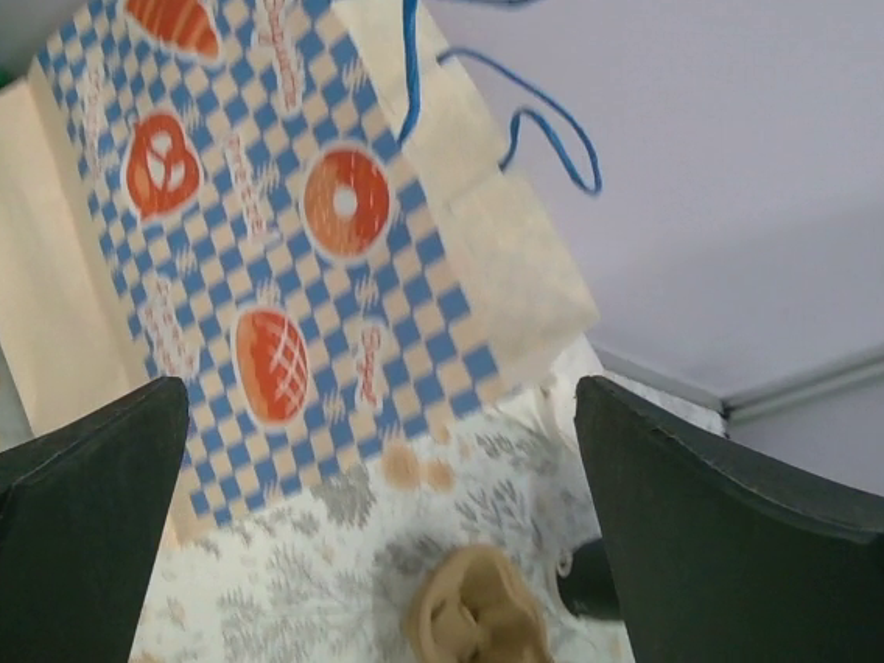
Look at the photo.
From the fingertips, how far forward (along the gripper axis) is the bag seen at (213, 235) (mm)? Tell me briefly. The axial distance from the jaws to the bag seen at (213, 235) is 141 mm.
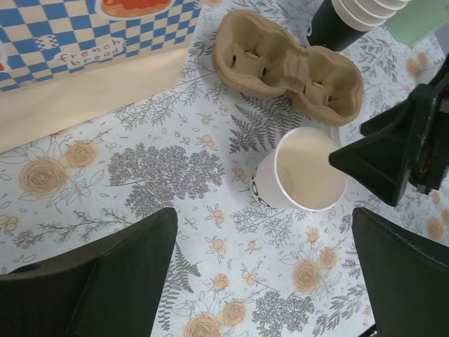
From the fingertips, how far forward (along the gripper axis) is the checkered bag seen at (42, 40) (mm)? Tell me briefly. The axial distance from the jaws to the checkered bag seen at (42, 40) is 110 mm.
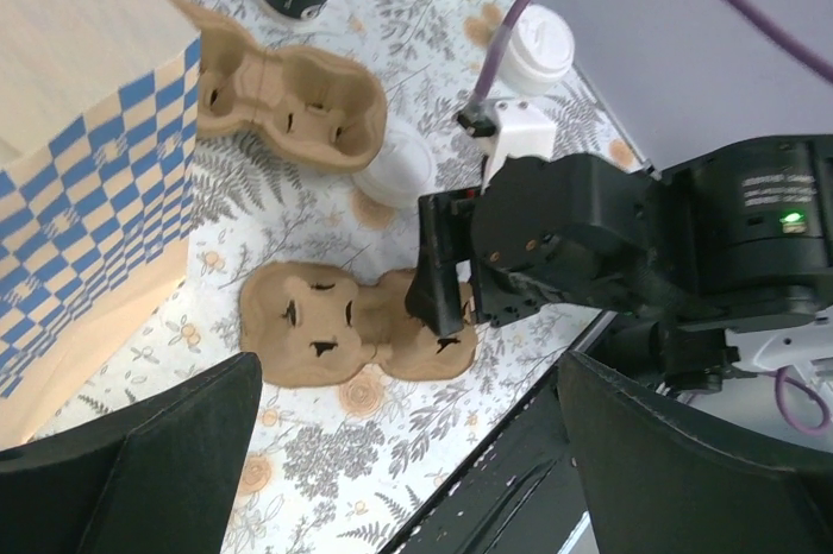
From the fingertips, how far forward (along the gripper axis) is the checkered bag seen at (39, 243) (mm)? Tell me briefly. The axial distance from the jaws to the checkered bag seen at (39, 243) is 37 mm.
